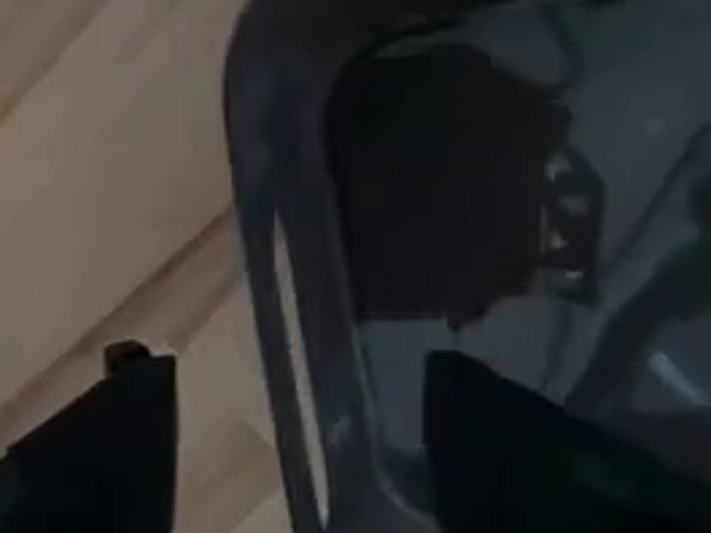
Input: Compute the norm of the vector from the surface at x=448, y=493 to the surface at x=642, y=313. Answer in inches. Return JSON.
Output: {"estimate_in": 4.7}
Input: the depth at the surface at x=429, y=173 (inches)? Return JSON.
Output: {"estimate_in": 7.9}
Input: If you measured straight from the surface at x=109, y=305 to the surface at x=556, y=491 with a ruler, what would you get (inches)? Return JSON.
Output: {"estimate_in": 6.2}
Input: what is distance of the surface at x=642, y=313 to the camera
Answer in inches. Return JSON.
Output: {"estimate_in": 8.1}
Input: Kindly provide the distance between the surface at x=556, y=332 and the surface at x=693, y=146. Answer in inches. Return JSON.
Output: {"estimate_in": 2.0}
